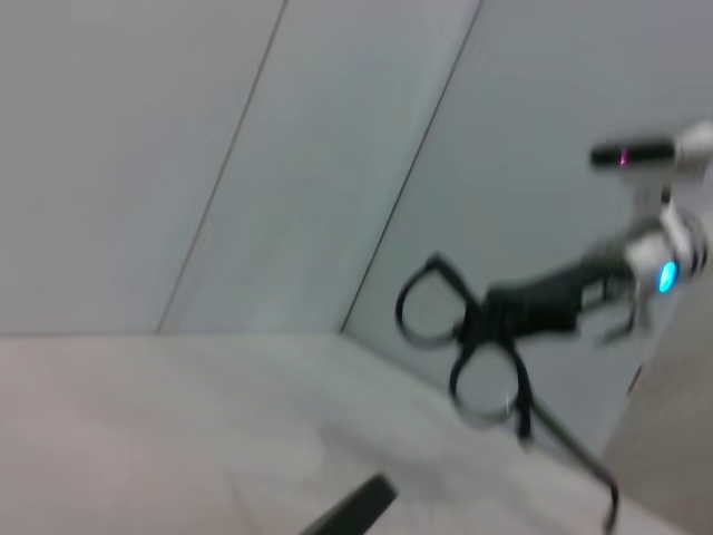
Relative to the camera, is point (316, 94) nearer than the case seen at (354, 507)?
No.
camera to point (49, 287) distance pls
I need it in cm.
54.8 cm.
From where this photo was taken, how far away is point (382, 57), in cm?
About 80.7 cm.
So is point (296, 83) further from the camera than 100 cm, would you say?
No.
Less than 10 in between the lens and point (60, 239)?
No.
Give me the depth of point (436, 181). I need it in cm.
It's roughly 98.2 cm from the lens.
